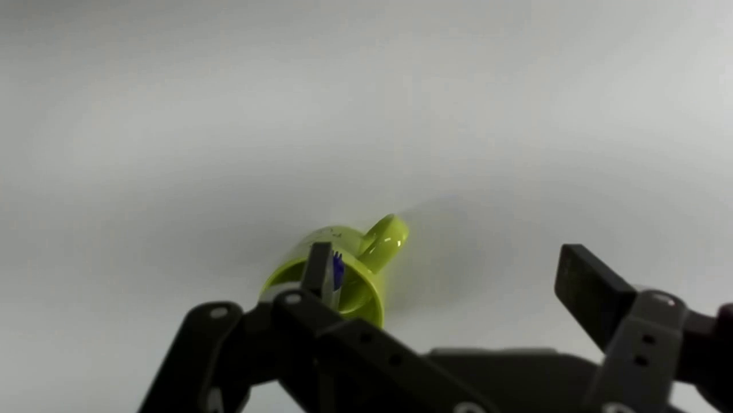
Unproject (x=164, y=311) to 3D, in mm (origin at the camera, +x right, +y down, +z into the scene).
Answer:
(-189, 96, 390)

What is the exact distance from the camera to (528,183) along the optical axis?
1.146ft

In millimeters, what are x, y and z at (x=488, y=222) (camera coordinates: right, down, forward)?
(102, 12, 357)

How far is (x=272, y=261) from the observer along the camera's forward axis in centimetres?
37.5

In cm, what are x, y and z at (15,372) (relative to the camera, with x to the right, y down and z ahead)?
(-34.6, 16.1, 41.3)

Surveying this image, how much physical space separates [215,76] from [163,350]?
257mm

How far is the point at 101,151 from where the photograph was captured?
36.4 cm

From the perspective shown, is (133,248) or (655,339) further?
(133,248)

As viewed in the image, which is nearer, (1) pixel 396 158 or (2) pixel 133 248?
(1) pixel 396 158

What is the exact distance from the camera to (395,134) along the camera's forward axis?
1.140 feet

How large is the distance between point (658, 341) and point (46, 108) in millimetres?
447

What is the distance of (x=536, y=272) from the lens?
36.3 cm

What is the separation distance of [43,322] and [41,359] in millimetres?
39

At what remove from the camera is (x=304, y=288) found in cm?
12.4

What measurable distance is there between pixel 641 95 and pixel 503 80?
10.9 centimetres

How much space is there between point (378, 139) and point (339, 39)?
85 millimetres

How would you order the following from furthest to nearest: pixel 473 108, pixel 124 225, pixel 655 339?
1. pixel 124 225
2. pixel 473 108
3. pixel 655 339

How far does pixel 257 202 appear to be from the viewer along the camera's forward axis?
1.197 feet

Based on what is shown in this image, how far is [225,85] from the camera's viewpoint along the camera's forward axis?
34.8cm

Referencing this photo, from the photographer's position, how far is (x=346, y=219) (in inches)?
14.32

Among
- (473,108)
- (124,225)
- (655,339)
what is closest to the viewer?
(655,339)

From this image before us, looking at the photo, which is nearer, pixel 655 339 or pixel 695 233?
pixel 655 339

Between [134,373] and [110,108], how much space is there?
0.814 feet
